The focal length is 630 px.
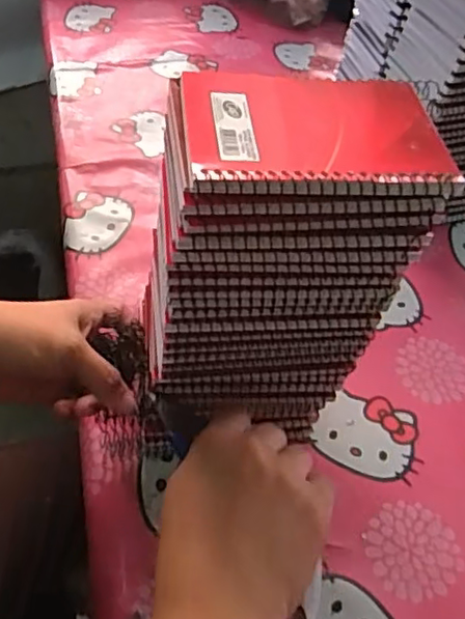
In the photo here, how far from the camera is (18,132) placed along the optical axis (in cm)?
111.0

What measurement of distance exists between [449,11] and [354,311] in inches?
11.39

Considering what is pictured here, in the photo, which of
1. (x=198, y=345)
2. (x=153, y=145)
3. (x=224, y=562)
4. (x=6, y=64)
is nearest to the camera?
(x=224, y=562)

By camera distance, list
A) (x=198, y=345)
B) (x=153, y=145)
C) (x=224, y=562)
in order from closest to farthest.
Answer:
1. (x=224, y=562)
2. (x=198, y=345)
3. (x=153, y=145)

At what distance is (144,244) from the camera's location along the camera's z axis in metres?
0.615

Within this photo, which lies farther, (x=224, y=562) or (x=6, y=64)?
(x=6, y=64)

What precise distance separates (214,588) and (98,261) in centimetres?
34.2

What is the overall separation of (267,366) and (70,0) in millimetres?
696

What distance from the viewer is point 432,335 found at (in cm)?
60.1

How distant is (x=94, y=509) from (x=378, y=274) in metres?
0.271

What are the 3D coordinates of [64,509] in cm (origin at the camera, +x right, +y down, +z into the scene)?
(-14.5, 16.5, 57.3)

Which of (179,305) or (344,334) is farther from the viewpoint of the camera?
(344,334)

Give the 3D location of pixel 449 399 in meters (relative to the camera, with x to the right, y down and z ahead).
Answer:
(0.182, 0.070, 0.569)

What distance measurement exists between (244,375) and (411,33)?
14.04 inches

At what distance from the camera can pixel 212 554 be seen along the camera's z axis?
332 mm

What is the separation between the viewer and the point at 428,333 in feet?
1.972

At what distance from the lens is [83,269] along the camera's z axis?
59.5 centimetres

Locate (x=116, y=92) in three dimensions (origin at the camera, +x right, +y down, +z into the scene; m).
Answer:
(-0.146, -0.272, 0.748)

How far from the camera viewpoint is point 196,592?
1.056 feet

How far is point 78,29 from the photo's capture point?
0.814m

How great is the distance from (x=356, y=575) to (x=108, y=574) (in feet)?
0.551

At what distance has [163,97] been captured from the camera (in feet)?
2.469

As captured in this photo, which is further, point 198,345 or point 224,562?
point 198,345
